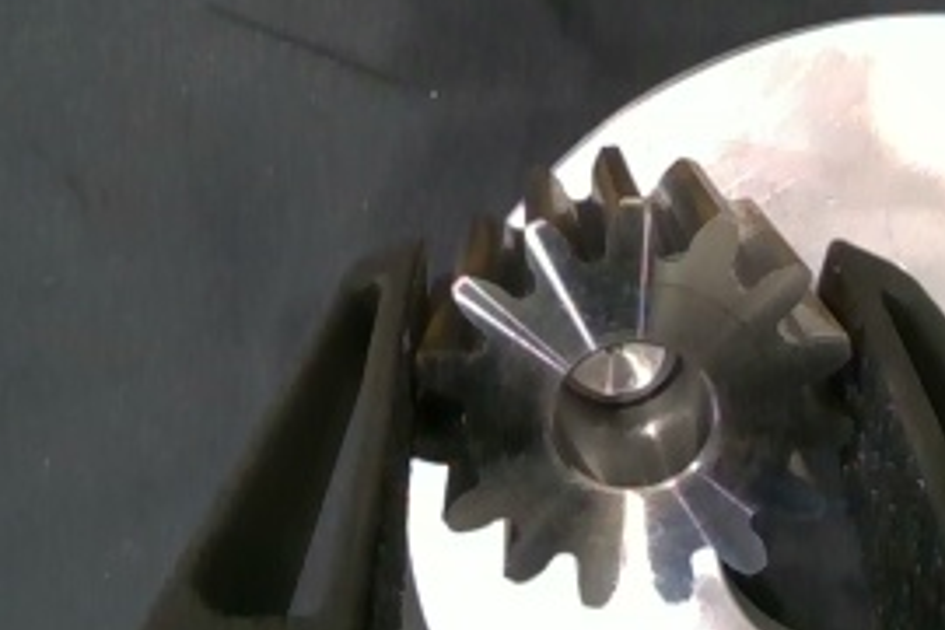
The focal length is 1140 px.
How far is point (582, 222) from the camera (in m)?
0.11
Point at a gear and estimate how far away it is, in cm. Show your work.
Location: (645, 365)
Opposite edges: (508, 543), (770, 229)
Apparent size = √((770 − 508)² + (543 − 229)²) = 409 px
Real size ≈ 4.2 cm
Distance from the camera = focal length × real size ÷ apparent size = 1140 × 4.2 ÷ 409 = 11.7 cm
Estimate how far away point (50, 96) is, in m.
0.15
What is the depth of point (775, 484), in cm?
11.5
